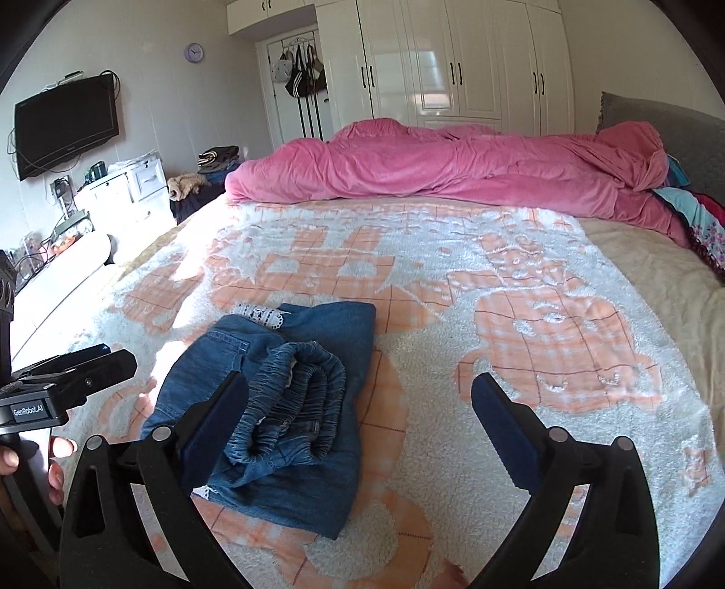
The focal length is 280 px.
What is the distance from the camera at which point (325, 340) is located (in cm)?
25.5

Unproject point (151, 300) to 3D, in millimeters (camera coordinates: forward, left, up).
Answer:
(395, 376, -5)

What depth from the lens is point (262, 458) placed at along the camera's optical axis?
0.153 metres

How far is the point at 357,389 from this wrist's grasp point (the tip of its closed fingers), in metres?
0.095

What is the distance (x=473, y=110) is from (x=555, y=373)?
8.575 feet

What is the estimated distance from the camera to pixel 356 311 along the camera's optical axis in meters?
0.280

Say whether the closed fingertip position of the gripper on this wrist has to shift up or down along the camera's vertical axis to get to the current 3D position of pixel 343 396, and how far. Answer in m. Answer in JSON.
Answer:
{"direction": "down", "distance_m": 0.039}

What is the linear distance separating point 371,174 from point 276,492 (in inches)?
27.91

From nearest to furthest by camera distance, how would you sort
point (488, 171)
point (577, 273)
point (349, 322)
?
point (349, 322)
point (577, 273)
point (488, 171)

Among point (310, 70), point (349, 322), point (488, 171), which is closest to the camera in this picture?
point (349, 322)

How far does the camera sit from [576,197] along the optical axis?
51.2 centimetres

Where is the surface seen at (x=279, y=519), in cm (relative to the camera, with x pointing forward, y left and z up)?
(12.8, 5.1, -14.0)

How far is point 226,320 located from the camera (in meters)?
0.271

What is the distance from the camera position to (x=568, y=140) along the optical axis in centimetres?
64.0

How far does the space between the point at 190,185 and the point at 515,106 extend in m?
2.739

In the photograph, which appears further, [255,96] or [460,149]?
[255,96]

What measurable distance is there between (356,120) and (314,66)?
108.7 centimetres

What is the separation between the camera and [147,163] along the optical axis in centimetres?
111.8

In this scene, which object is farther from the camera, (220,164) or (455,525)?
(220,164)

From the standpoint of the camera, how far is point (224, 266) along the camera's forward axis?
1.516 ft

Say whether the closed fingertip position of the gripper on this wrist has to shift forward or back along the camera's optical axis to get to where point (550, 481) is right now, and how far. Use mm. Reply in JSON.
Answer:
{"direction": "back", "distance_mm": 85}

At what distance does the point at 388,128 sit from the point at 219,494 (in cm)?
157.9

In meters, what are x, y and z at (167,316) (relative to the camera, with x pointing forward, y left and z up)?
(0.351, 0.296, -0.029)

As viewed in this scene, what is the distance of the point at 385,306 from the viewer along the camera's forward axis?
32.3 centimetres

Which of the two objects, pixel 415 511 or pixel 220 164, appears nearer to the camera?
pixel 415 511

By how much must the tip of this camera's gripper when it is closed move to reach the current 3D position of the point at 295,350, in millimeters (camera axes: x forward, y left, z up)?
(66, 48, -2)

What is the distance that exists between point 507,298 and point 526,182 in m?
0.455
